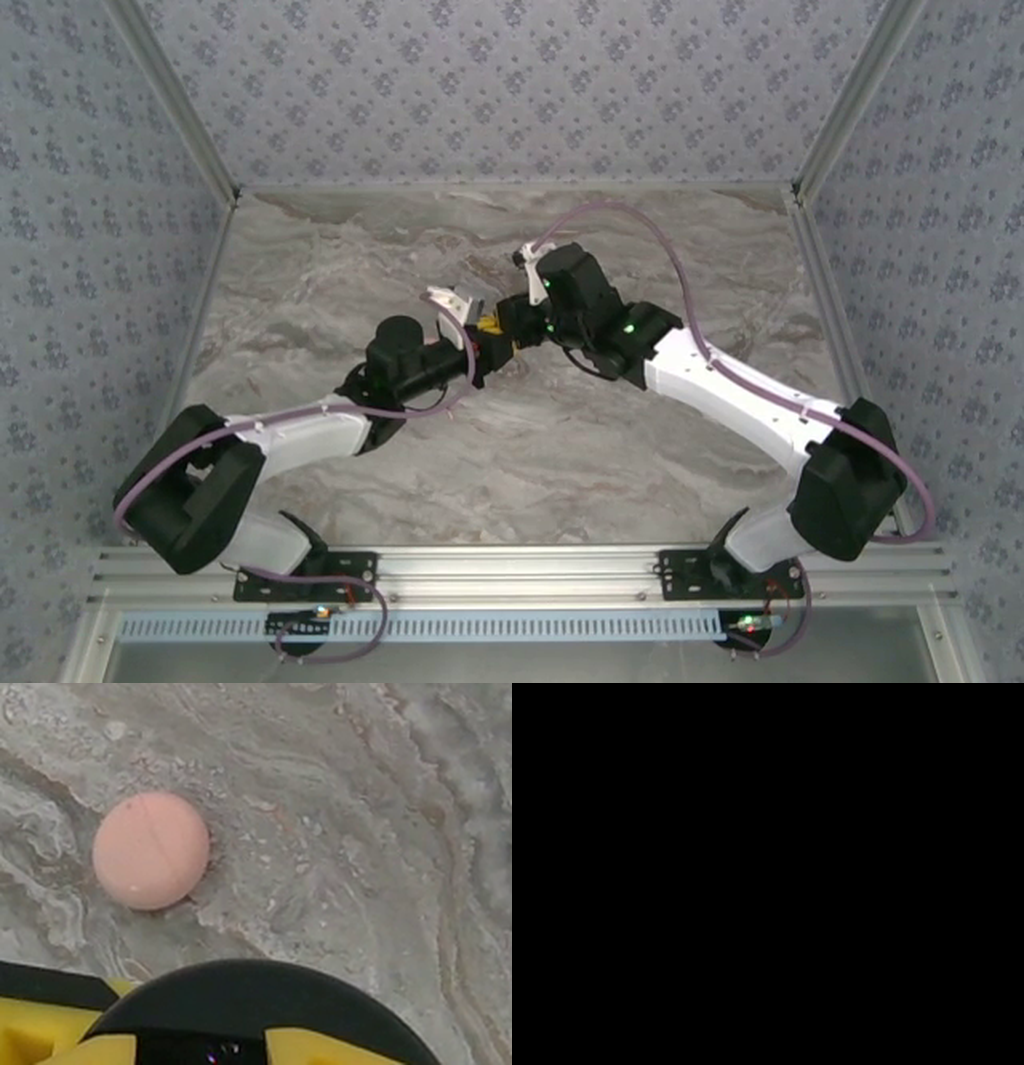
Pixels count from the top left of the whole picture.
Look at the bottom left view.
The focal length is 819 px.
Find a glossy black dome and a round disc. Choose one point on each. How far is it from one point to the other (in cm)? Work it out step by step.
Glossy black dome: pixel (235, 999), depth ≈ 10.0 cm
Round disc: pixel (153, 850), depth ≈ 32.8 cm
Difference across the image ≈ 2.2 cm
Depth difference = 32.8 - 10.0 = 22.8 cm
Straight-line distance = √(difference across the image² + depth difference²) = √(2.2² + 22.8²) = 22.9 cm
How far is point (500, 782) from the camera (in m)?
0.32
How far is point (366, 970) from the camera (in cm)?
30.2
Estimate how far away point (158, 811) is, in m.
0.34
